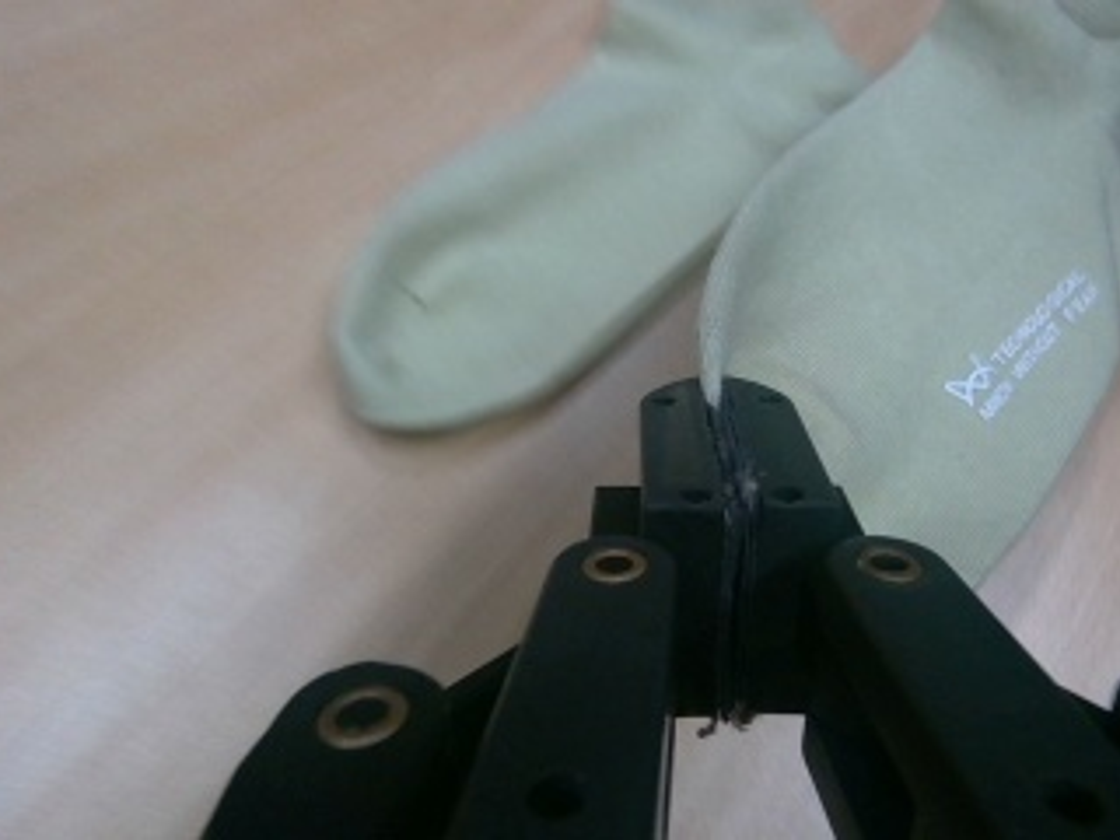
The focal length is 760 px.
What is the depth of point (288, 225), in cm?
19.6
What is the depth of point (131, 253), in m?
0.186
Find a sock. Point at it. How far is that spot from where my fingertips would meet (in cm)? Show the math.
Where the fingertips would meet: at (702, 471), depth ≈ 11.4 cm
Sock: at (960, 229), depth ≈ 15.4 cm
Ahead = object depth - fingertip depth = 15.4 - 11.4 = 4.0 cm
Right of the fingertips ≈ 5.6 cm
Down from the fingertips ≈ -4.6 cm
Distance = √(ahead² + right² + down²) = √(4.0² + 5.6² + (-4.6)²) = 8.3 cm
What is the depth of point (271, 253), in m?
0.192
